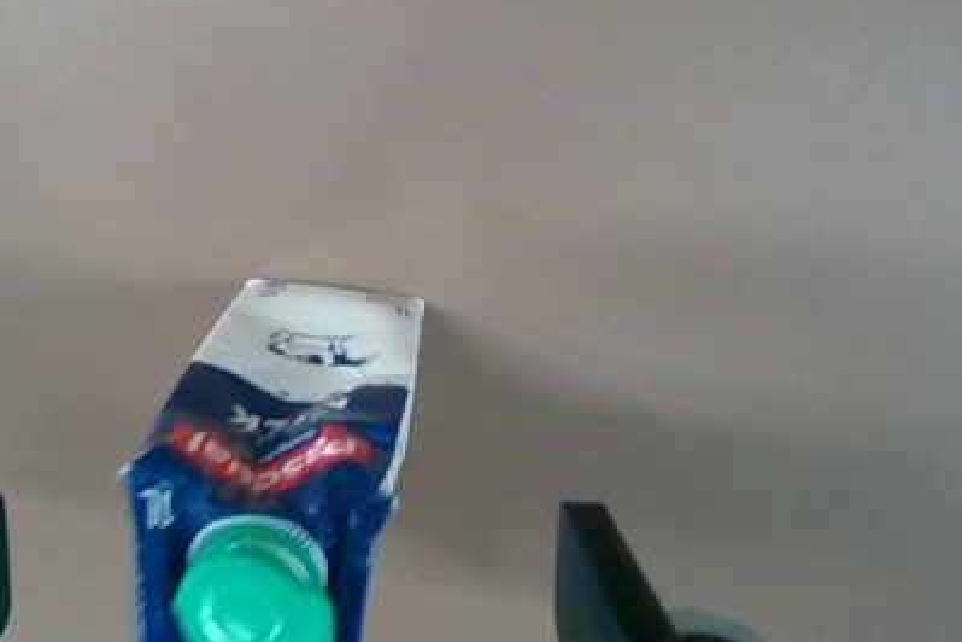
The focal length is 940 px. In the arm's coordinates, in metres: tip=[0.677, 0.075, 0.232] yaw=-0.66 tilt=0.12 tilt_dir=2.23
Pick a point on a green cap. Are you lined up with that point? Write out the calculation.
Green cap: at (254, 604)
Going straight down, the gripper lands at: (383, 280)
Offset right in the picture ≈ -0.012 m
Offset up in the picture ≈ -0.030 m
Picture right, in the arm's axes = (cos(yaw), sin(yaw)) = (cos(-0.66), sin(-0.66)) = (0.790, -0.613)
Picture up, in the arm's axes = (-sin(yaw), cos(yaw)) = (0.613, 0.790)
Move = offset right · picture right + offset up · picture up = -0.012 · (0.790, -0.613) + (-0.030) · (0.613, 0.790) = (-0.028, -0.016) m
New position = tip + move = (0.677, 0.075) + (-0.028, -0.016) = (0.649, 0.059) m
Length of the move = √((-0.028)² + (-0.016)²) = 0.032 m
Lined up (within 0.02 m)? 0.032 ≥ 0.02, so no
